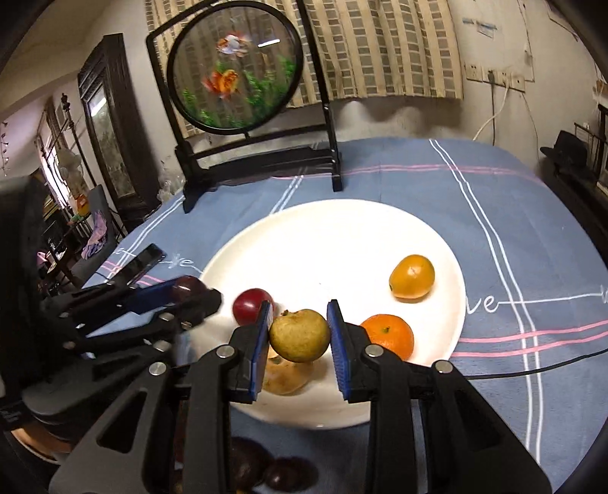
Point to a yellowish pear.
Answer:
[299,334]

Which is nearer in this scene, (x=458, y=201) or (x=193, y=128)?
(x=458, y=201)

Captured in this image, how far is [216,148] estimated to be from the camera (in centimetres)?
45.8

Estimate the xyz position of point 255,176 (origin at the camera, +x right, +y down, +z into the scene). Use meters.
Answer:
(-0.106, -0.167, 0.523)

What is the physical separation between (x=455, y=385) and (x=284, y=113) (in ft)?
3.796

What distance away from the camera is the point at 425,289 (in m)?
0.173

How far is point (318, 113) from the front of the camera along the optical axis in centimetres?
93.6

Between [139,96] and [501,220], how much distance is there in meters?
1.838

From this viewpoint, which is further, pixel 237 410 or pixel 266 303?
pixel 237 410

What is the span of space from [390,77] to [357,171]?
0.652 metres

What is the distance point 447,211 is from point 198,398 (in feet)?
1.057

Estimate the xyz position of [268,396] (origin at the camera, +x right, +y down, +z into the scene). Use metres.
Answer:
(-0.024, 0.111, 0.148)

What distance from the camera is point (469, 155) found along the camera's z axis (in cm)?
36.6

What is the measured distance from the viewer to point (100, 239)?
1.410 m

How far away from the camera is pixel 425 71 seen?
577 millimetres

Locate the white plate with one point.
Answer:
(448,266)

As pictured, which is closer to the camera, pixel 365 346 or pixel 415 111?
pixel 365 346

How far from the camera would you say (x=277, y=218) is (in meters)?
0.296

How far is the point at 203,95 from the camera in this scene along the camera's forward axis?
1.247 feet
